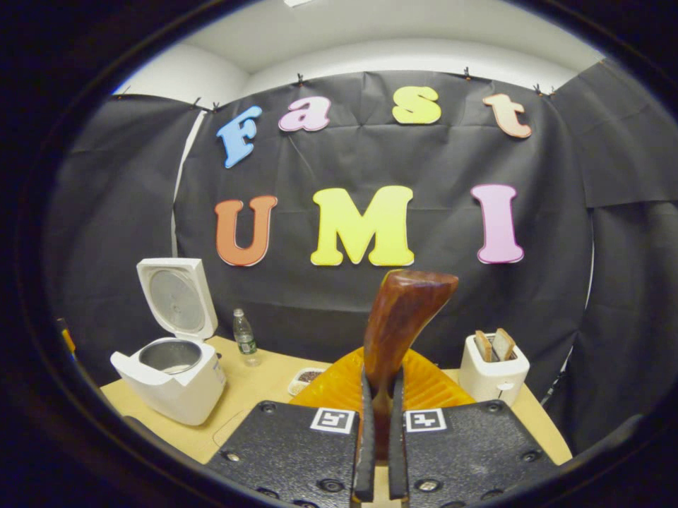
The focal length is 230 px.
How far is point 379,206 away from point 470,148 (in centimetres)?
42.6

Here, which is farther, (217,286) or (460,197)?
(217,286)

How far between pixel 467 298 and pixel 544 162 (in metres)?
0.680

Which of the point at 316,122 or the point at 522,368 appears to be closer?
the point at 522,368

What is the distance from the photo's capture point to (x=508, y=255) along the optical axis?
57.6 cm

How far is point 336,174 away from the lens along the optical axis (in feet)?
2.571

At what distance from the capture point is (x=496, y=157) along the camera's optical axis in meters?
0.595

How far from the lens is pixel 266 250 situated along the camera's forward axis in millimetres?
835

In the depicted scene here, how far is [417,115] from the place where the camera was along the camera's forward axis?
0.689 meters

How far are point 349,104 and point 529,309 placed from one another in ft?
3.800

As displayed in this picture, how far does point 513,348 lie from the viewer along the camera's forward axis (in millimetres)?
350

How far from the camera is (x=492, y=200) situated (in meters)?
0.599

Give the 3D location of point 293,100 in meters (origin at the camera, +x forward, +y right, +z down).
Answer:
(0.813, -0.263, -0.815)

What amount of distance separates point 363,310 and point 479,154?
2.495 feet

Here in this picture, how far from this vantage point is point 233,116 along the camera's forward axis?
33.14 inches

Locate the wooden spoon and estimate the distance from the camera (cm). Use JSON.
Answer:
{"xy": [399, 331], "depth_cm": 8.9}

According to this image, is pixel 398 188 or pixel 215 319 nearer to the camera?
pixel 215 319

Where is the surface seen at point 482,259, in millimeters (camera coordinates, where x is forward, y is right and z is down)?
(611, 454, 20)
